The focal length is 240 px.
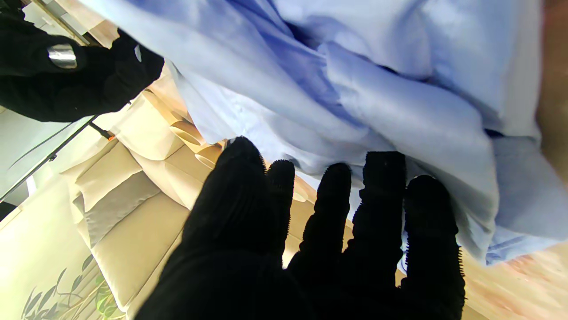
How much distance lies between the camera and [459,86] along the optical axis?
7.8 centimetres

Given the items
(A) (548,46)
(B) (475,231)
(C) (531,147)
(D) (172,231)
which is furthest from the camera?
(D) (172,231)

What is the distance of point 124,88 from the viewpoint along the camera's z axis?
207 millimetres

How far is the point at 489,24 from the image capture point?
0.199ft

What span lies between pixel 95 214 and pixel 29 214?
330 millimetres

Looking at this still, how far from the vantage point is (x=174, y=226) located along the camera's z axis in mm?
568

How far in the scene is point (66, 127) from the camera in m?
1.681

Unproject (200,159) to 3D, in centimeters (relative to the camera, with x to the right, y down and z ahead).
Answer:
(-24.1, -1.1, 67.6)

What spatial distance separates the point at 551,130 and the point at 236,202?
10.3 cm

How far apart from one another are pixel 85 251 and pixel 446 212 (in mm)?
797

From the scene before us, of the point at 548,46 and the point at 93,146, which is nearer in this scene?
the point at 548,46

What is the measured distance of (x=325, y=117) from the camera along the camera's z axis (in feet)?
0.345

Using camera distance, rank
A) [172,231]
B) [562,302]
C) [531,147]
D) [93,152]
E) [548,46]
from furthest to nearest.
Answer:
1. [93,152]
2. [172,231]
3. [562,302]
4. [531,147]
5. [548,46]

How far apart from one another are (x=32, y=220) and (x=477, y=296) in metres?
1.137

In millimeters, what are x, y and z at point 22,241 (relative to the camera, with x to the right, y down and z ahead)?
(-798, 232, 715)

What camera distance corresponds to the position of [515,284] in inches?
6.82

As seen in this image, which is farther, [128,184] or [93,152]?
[93,152]

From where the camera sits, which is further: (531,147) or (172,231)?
(172,231)

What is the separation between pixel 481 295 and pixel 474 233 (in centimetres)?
19.3

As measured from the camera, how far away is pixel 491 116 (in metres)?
0.078

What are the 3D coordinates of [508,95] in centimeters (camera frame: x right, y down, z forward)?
(6.6, -2.0, 7.1)

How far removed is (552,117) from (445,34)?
0.044 metres

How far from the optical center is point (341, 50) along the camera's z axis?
91 mm
